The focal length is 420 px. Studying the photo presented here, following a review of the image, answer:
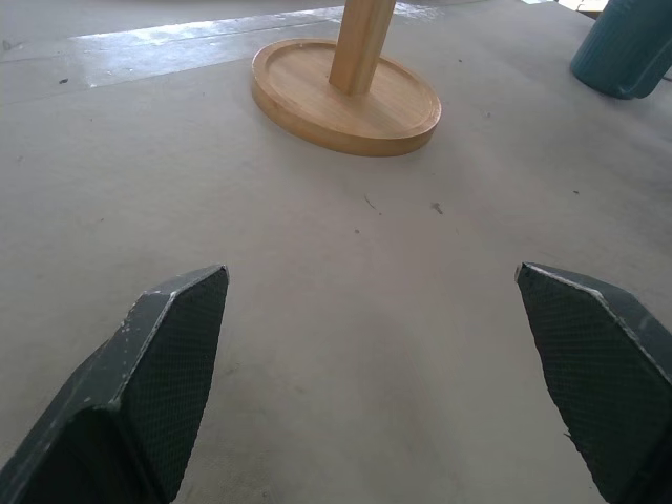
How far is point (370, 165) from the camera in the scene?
0.233 m

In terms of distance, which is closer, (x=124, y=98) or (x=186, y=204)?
(x=186, y=204)

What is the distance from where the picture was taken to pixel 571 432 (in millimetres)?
79

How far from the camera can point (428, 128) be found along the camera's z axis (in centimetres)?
25.5

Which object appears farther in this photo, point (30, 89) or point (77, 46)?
point (77, 46)

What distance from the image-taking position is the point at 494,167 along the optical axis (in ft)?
0.862

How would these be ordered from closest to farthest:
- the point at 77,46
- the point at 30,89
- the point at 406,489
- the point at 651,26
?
the point at 406,489 < the point at 30,89 < the point at 77,46 < the point at 651,26

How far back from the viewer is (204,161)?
20.3 centimetres

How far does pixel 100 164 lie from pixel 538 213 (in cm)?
22.9

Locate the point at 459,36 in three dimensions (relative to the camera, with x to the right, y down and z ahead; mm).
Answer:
(133, -235, 442)

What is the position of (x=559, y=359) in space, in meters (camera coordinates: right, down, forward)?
(0.046, 0.022, 0.084)

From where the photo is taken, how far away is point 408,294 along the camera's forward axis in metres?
0.172

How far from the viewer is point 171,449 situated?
0.225 ft

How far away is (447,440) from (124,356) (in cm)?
10.7

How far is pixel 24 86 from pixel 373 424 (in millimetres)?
240

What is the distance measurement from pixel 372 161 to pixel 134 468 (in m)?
0.202

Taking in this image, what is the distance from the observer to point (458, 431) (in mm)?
134

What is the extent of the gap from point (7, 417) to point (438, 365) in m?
0.133

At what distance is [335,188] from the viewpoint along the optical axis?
212mm

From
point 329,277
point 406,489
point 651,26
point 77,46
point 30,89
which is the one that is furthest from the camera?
point 651,26

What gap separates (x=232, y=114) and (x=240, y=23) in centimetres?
14.4

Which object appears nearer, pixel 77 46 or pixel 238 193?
pixel 238 193

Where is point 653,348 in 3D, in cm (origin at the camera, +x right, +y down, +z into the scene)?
(4.8, 1.4, 6.2)
